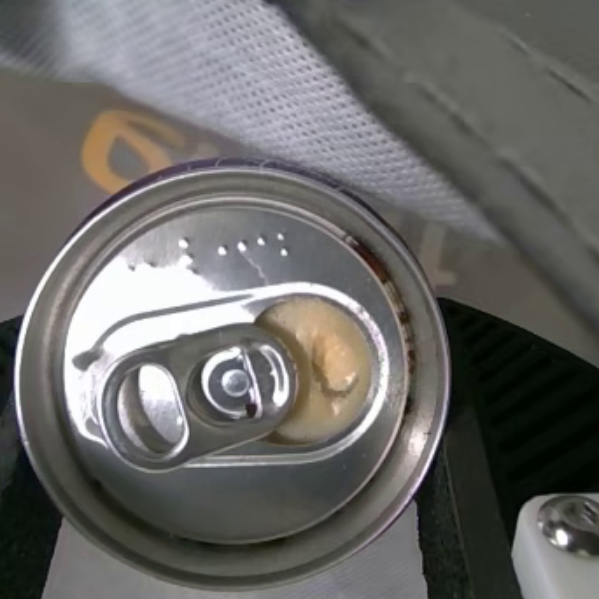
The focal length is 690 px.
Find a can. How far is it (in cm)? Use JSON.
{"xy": [232, 356], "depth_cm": 8.7}
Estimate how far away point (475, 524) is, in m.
0.074
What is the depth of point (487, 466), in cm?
7.9
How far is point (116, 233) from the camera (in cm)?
8.8
